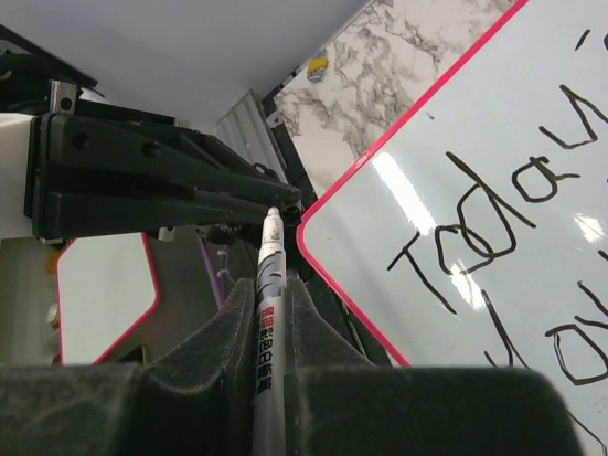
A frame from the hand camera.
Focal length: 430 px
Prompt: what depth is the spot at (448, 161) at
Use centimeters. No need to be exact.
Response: 32 centimeters or so.

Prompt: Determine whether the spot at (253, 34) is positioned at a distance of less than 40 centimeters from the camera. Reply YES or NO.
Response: NO

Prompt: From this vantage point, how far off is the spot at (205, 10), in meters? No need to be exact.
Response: That's 0.63 meters.

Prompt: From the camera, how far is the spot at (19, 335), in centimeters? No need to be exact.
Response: Roughly 200 centimeters.

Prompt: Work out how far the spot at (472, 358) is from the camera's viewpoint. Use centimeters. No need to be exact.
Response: 31 centimeters, roughly.

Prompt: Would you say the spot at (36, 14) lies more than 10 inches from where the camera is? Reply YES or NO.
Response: YES

